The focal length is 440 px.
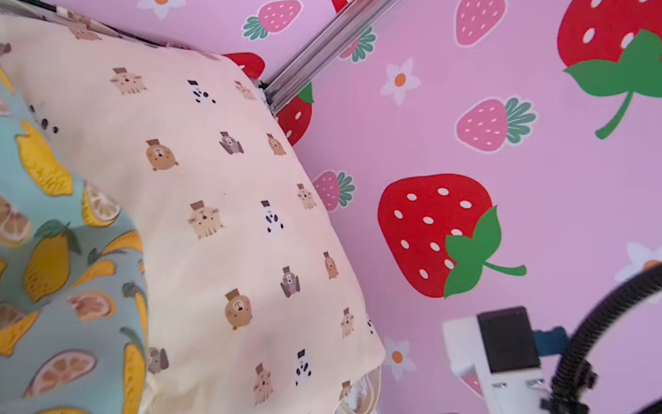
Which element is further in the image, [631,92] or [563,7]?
[563,7]

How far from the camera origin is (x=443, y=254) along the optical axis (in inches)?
25.54

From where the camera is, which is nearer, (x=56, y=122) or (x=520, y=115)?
(x=56, y=122)

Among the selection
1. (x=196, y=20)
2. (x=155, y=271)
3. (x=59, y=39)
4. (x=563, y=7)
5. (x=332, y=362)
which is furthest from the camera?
(x=196, y=20)

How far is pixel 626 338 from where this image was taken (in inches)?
20.79

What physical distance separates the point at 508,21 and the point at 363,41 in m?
0.215

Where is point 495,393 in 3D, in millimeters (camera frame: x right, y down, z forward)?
(80, 88, 225)

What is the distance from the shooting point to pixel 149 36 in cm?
61.7

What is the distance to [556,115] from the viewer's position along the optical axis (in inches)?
22.63

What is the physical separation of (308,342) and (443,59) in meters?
0.429

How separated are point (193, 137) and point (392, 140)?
0.363 meters

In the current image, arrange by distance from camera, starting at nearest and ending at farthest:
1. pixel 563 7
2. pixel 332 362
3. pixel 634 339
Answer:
1. pixel 332 362
2. pixel 634 339
3. pixel 563 7

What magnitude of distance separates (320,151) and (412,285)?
0.265 m

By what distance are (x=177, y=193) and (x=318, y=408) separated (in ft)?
0.800

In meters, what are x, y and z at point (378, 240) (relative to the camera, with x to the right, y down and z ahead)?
(0.070, 0.053, 0.708)

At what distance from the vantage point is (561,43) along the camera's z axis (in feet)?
1.890

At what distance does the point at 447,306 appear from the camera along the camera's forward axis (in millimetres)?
644

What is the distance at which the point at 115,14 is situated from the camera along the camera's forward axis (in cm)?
56.3

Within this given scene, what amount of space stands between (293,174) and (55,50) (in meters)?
0.262

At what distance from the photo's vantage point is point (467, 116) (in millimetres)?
635

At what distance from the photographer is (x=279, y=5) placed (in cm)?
66.5

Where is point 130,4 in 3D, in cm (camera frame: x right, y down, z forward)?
(-26.2, -24.4, 56.0)

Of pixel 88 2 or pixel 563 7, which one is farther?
pixel 563 7
